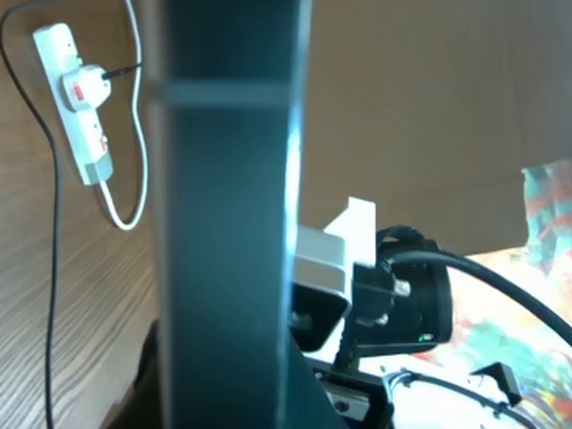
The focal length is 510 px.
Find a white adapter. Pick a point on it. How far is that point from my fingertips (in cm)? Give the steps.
Where the fingertips would meet: pixel (232, 341), depth: about 9.5 cm
White adapter: pixel (78, 88), depth: about 60.1 cm
Forward = object depth - fingertip depth = 60.1 - 9.5 = 50.6 cm
Right of the fingertips: about -18.8 cm
Down from the fingertips: about -12.2 cm
Straight-line distance = sqrt(forward^2 + right^2 + down^2) = sqrt(50.6^2 + (-18.8)^2 + (-12.2)^2) = 55.3 cm
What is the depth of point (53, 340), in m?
0.539
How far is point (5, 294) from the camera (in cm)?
47.9
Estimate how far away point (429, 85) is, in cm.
93.4
